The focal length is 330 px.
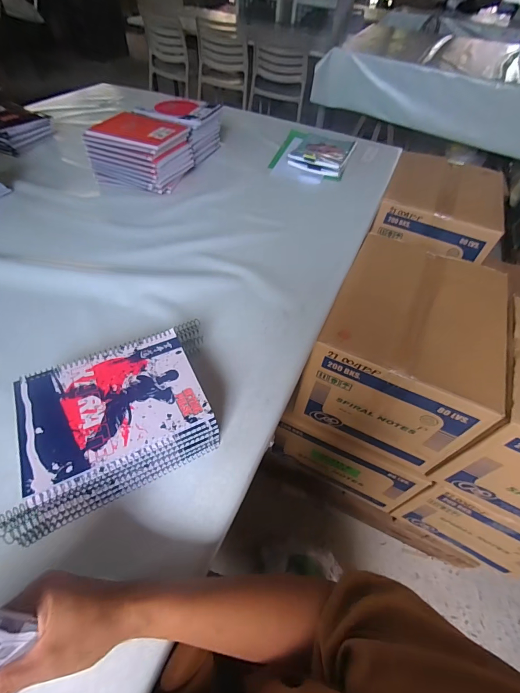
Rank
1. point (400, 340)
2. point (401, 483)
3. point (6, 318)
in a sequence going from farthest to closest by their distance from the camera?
point (401, 483)
point (400, 340)
point (6, 318)

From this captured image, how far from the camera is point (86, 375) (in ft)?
1.334

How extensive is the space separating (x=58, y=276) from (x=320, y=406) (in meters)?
0.588

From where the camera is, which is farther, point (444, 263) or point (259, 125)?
point (259, 125)

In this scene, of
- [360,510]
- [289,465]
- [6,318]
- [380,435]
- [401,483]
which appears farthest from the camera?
[289,465]

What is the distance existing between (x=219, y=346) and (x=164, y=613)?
0.342 metres

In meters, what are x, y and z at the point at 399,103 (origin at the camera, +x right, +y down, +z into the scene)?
(0.874, -1.521, 2.077)

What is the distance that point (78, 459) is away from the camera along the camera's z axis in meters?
0.343

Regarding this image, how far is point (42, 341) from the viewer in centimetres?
51.9

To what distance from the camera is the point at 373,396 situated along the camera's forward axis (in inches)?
25.70

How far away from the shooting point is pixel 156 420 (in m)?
0.373

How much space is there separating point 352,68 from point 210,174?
6.198ft

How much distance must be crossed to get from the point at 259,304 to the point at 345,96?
2331mm

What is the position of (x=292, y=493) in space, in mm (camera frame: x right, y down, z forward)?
(113, 506, 1141)

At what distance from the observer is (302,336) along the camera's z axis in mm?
548

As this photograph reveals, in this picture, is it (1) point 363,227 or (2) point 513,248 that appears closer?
(1) point 363,227

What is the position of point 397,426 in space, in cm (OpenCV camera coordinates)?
(28.2, 16.4, 68.1)

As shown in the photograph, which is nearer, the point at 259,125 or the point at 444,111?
the point at 259,125

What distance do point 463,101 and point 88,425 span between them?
2435mm

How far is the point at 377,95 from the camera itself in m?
2.120

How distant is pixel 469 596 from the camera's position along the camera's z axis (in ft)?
3.288

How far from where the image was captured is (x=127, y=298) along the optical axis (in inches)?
23.00

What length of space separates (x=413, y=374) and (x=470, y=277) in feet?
0.999
